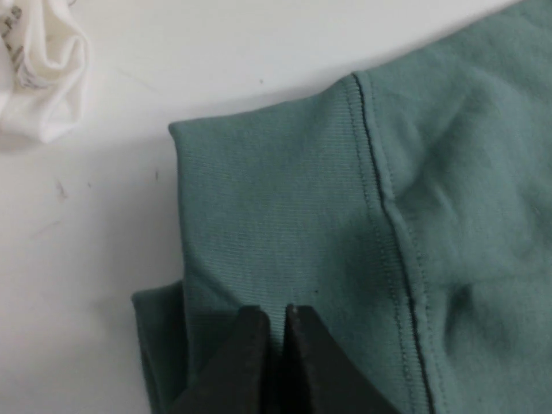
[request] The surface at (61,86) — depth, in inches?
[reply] ~5.6 in
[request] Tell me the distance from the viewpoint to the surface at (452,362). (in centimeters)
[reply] ~12.9 cm
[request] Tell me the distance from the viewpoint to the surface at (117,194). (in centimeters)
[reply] ~14.5 cm
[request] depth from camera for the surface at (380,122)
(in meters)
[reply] ~0.151 m
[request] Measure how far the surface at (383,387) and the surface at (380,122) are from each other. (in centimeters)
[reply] ~7.3 cm
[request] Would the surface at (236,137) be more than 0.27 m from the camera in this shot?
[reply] no
